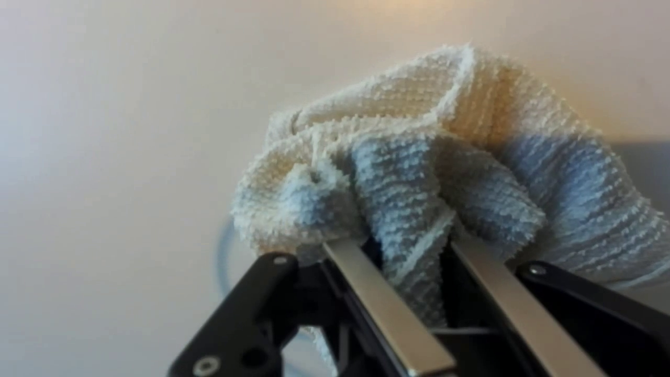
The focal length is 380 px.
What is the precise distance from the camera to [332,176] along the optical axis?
123 millimetres

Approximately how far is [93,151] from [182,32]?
7.9 centimetres

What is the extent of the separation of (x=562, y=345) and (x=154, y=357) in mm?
207

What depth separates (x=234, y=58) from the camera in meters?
0.173

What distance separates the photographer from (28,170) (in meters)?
0.209

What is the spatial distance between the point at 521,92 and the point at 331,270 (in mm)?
86

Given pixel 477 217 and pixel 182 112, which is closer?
pixel 477 217

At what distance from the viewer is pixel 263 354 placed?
0.082 meters

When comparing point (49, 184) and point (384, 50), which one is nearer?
point (384, 50)

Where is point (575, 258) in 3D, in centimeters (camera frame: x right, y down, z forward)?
(7.8, 2.2, 12.6)

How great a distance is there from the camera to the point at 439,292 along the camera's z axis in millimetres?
121

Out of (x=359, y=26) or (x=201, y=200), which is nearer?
(x=359, y=26)

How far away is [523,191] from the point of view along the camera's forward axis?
13.0 centimetres

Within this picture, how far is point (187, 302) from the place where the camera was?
0.200 meters

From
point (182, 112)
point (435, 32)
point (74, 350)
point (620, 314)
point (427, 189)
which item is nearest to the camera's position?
point (620, 314)

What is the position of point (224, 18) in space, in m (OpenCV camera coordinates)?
(-0.050, -0.076, 0.170)

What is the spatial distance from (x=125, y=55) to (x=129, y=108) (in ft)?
0.081

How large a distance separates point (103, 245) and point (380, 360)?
0.182m

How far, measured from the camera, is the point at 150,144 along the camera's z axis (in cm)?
19.0

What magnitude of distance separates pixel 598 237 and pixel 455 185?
0.154 feet

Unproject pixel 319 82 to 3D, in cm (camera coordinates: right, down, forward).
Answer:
(-0.8, -4.7, 16.6)

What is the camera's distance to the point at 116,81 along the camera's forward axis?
188mm

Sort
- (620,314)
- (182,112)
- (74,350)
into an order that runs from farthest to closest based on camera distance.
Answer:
(74,350)
(182,112)
(620,314)
